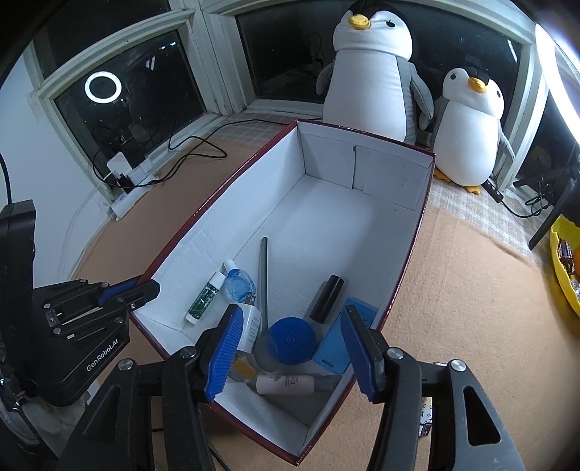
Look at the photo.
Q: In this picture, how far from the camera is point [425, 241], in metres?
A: 0.259 metres
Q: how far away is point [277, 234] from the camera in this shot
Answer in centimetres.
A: 29.5 centimetres
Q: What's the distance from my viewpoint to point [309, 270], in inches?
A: 10.3 inches
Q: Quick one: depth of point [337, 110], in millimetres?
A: 320 millimetres
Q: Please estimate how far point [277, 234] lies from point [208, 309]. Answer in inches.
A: 5.2 inches
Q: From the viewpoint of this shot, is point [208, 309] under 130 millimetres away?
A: nope
